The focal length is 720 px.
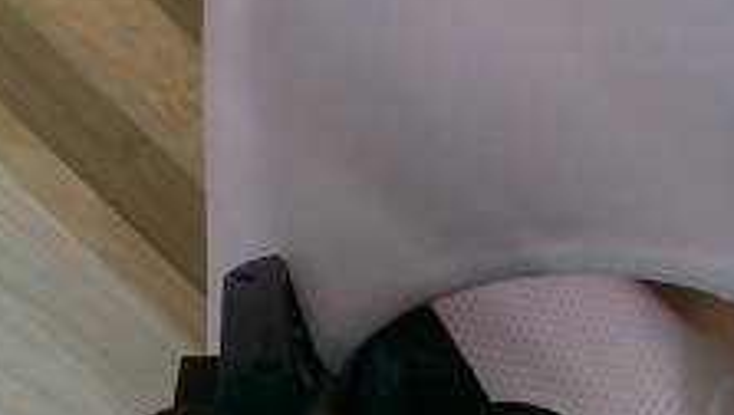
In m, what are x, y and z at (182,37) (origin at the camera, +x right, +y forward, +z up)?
(-0.040, 0.153, 0.036)

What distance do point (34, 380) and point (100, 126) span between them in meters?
0.121

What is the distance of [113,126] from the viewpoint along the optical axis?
0.330 metres

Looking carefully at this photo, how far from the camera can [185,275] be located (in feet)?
1.063

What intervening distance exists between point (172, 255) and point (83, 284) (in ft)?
0.141

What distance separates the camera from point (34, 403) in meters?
0.291

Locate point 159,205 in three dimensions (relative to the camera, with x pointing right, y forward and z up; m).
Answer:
(-0.098, 0.328, 0.001)

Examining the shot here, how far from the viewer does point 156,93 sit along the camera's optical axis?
0.146m

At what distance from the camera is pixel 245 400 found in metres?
0.071

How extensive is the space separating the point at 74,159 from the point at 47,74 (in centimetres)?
4.4

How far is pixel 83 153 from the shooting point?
0.321 m

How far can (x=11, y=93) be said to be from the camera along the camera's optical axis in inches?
12.42

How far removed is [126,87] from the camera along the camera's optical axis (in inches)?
5.71

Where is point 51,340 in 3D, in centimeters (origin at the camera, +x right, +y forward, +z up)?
(-14.1, 29.9, -5.9)

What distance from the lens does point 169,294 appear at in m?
0.320
